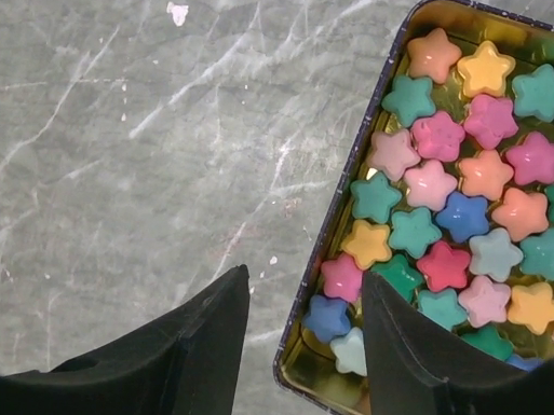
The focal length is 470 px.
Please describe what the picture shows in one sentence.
A black two-fingered gripper is positioned at the edge of a shiny, gold-coloured tray filled with small star-shaped pieces in various colours, which rests on a grey surface with pale streaks.
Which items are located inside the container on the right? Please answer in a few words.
Colourful star-shaped pieces
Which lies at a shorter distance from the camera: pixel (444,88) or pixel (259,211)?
pixel (444,88)
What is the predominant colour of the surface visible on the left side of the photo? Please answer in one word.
Grey
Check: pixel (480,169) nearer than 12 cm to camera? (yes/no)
no
